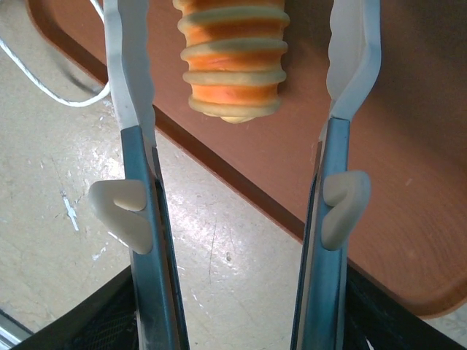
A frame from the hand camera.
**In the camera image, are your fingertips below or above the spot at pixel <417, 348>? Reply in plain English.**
In the camera image, the fingertips are above the spot at pixel <417, 348>.

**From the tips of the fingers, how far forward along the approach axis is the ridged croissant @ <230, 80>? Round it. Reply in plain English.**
Along the tool axis, the ridged croissant @ <230, 80> sits beyond the tool tip by 3 in.

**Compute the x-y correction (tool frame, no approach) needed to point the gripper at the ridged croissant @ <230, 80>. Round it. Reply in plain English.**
Centering the claw on the ridged croissant @ <230, 80> means moving it 0 in left and 2 in up.

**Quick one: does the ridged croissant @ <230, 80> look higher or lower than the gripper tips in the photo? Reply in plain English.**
The ridged croissant @ <230, 80> is higher in the photo.

